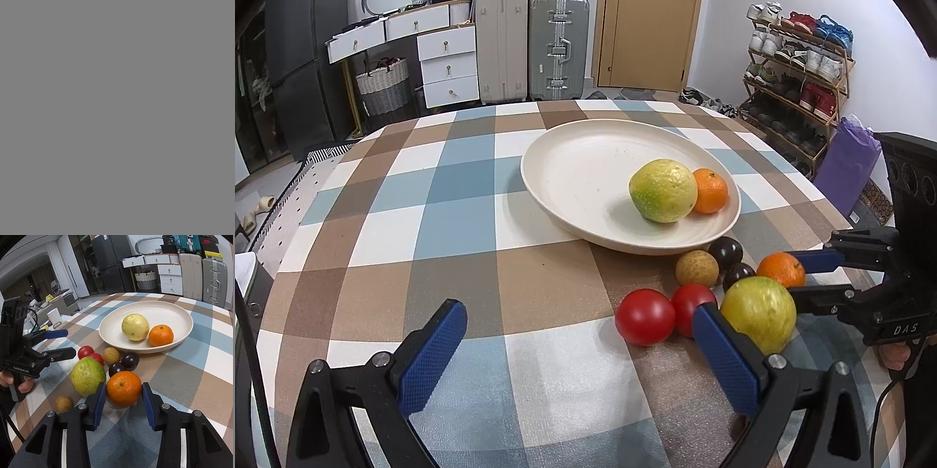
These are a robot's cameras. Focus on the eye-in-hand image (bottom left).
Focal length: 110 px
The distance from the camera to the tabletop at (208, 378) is 112 mm.
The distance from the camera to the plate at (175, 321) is 217 mm.
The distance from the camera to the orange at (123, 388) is 107 mm.
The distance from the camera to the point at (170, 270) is 1181 mm.
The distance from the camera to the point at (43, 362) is 126 mm.
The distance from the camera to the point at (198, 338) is 170 mm.
